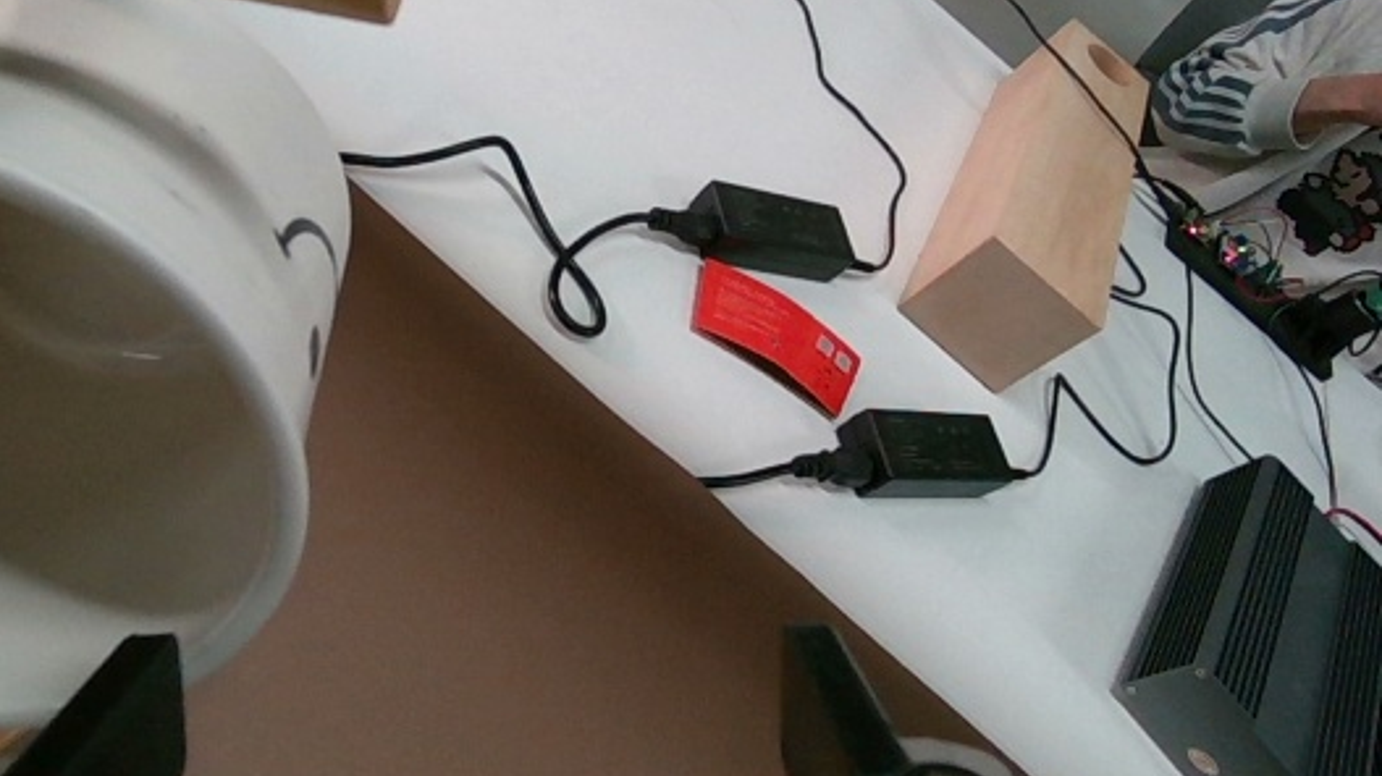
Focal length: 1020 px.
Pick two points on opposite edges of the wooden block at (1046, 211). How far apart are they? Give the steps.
Physical size ≈ 13.6 cm
Endpoints: (957, 171), (1118, 243)
Size in pixels = √((1118 − 957)² + (243 − 171)²) = 176 px
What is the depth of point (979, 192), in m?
0.741
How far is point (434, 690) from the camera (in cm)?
40.6
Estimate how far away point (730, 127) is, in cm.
72.6
